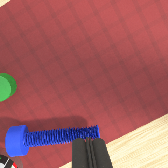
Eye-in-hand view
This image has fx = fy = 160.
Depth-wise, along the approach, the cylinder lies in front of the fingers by 3 in.
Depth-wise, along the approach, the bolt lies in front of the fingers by 3 in.
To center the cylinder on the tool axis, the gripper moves 4 in left and 1 in up.
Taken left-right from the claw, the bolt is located 3 in left.
